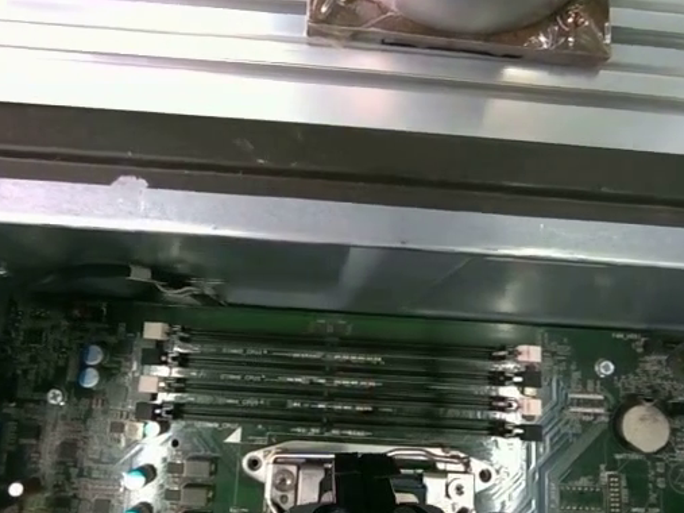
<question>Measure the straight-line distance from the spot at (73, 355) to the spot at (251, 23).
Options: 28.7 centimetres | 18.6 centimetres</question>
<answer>18.6 centimetres</answer>
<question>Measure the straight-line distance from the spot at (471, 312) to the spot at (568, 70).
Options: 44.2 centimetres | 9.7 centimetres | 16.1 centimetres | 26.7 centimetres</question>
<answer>16.1 centimetres</answer>
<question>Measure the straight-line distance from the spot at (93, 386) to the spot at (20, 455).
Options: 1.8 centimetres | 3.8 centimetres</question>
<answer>3.8 centimetres</answer>
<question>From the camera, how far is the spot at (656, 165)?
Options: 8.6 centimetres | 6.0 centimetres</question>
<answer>8.6 centimetres</answer>
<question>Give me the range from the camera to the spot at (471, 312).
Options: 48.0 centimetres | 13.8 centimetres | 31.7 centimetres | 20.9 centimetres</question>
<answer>20.9 centimetres</answer>
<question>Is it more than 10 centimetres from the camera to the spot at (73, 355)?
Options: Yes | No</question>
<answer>Yes</answer>
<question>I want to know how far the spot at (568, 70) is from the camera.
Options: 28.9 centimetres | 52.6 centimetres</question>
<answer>28.9 centimetres</answer>
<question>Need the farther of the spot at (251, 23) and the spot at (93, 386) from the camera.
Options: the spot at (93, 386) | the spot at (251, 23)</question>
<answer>the spot at (251, 23)</answer>
